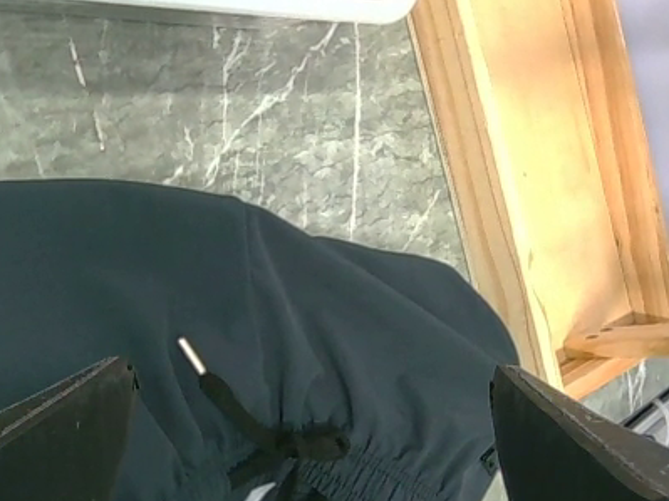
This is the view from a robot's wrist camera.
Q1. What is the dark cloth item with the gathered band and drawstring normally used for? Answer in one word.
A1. Wearing

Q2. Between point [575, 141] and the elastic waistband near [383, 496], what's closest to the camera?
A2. The elastic waistband near [383, 496].

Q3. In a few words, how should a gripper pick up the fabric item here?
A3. Pinch a fold and lift gently

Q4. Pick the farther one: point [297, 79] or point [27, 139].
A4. Point [297, 79].

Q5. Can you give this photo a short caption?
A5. Dark garment beside a wooden frame

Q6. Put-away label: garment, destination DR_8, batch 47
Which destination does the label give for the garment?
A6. The label gives DR_8 as the destination.

